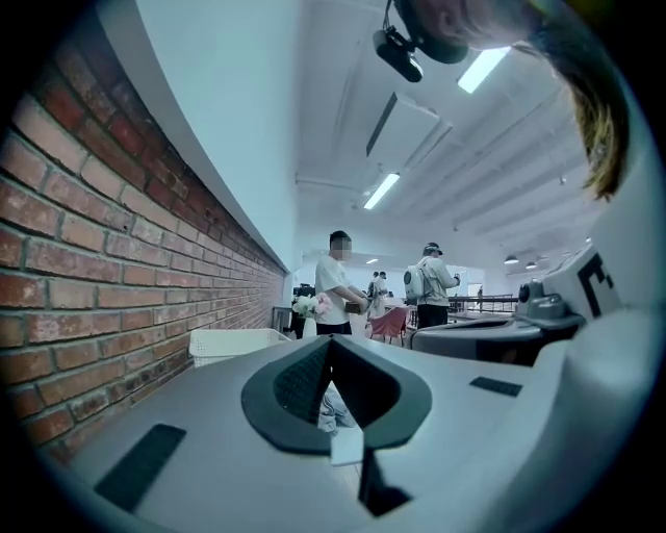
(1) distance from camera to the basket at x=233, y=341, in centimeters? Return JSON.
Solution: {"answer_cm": 56.2}
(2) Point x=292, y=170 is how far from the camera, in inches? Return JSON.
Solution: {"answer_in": 71.4}
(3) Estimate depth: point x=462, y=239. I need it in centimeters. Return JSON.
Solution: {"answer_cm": 373.2}
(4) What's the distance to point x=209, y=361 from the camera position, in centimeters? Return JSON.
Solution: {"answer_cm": 32.1}
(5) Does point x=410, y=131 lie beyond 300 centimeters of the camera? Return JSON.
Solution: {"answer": false}
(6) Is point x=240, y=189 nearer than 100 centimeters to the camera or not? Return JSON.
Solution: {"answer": true}
